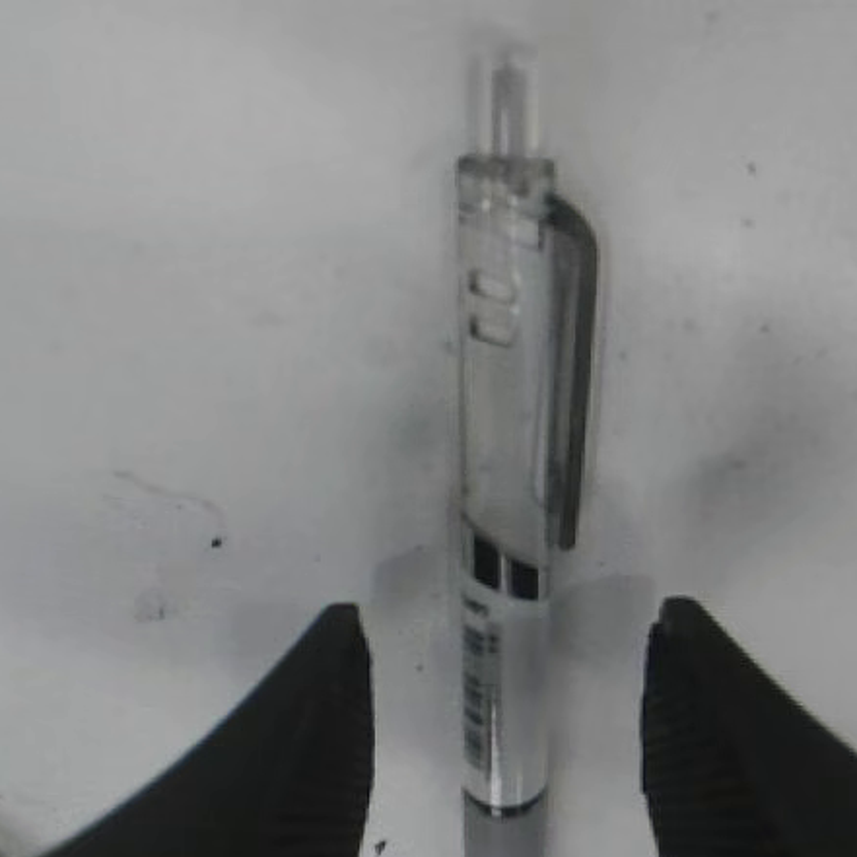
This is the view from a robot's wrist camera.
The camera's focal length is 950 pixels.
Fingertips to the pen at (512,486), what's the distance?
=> ~21mm
